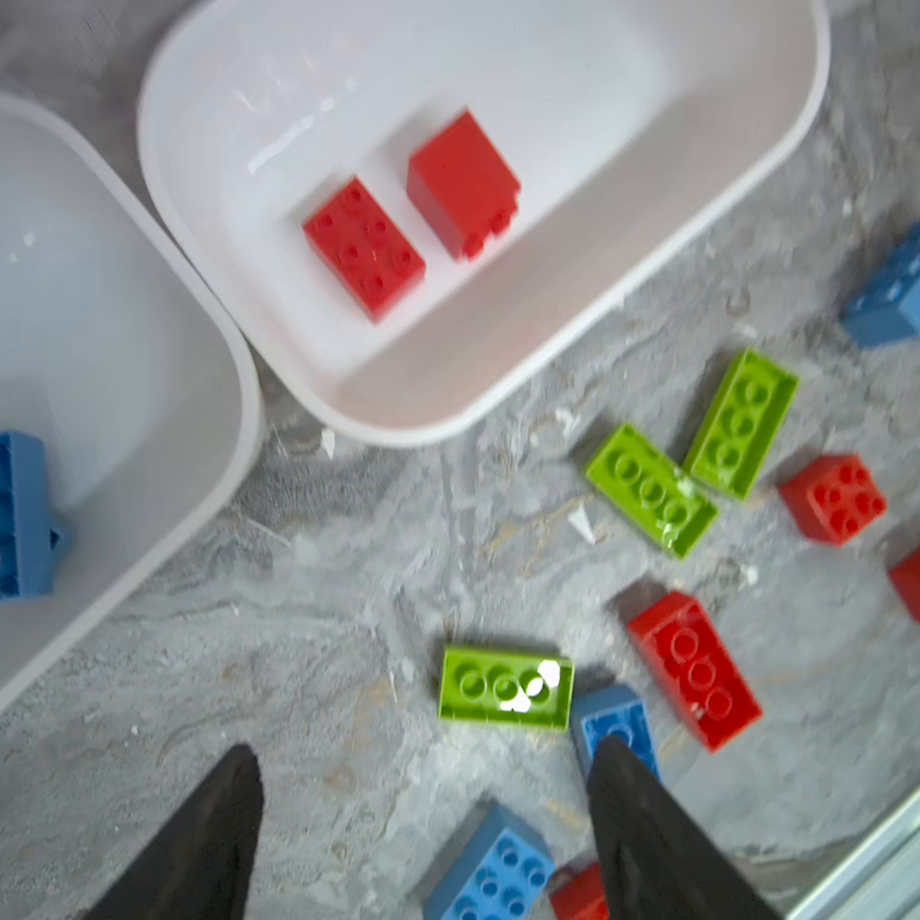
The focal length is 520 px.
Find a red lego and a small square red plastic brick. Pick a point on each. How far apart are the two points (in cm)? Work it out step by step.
Red lego: pixel (692, 665), depth ≈ 24.4 cm
Small square red plastic brick: pixel (365, 251), depth ≈ 22.3 cm
Difference in the image plane ≈ 23.3 cm
Depth difference = 24.4 - 22.3 = 2.1 cm
Straight-line distance = √(difference in the image plane² + depth difference²) = √(23.3² + 2.1²) = 23.4 cm
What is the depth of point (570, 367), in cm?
25.5
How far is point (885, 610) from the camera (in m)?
0.271
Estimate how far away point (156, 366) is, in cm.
23.7
